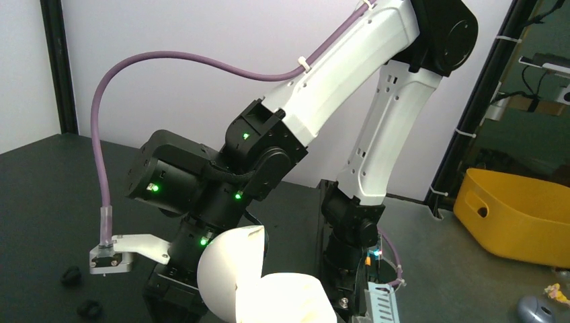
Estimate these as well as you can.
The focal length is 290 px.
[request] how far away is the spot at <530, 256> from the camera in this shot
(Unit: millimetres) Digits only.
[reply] 596
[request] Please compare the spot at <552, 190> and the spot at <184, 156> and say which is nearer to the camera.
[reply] spot at <184, 156>
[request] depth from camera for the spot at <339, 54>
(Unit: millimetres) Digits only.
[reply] 297
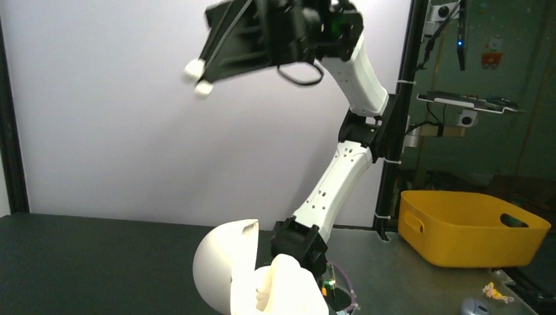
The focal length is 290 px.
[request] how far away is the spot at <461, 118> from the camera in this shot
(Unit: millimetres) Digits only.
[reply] 787
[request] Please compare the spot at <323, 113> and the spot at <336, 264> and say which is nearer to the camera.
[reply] spot at <336, 264>
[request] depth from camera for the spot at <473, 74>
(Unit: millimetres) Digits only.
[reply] 2447
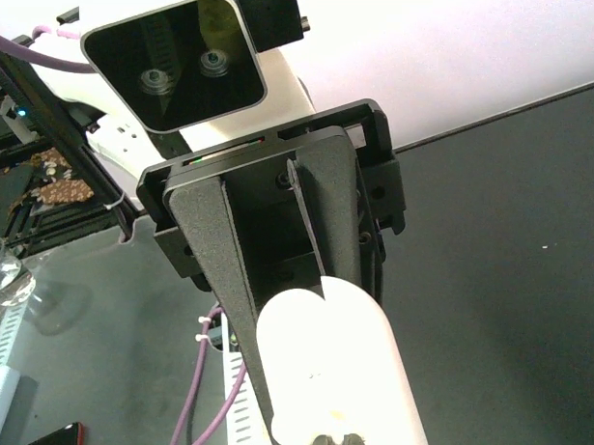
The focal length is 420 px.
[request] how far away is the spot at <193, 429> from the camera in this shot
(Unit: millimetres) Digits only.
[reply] 488
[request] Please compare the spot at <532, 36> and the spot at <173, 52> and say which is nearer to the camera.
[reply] spot at <173, 52>
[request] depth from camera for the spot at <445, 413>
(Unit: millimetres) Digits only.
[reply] 420
